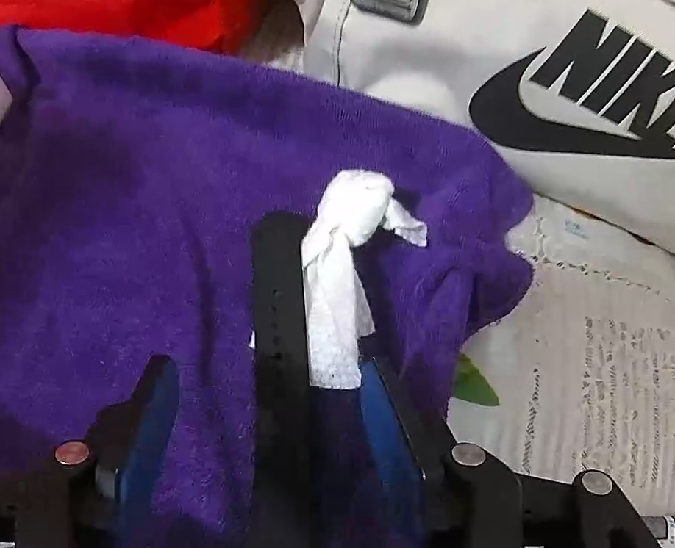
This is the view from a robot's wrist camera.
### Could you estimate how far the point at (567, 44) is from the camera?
Somewhere near 153 mm.

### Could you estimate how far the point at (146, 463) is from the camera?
Somewhere near 80 mm.

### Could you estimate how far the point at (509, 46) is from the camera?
Somewhere near 161 mm.

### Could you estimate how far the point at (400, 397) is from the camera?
Somewhere near 99 mm.

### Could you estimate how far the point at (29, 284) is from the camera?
Somewhere near 162 mm.

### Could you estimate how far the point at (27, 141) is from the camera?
Somewhere near 196 mm.

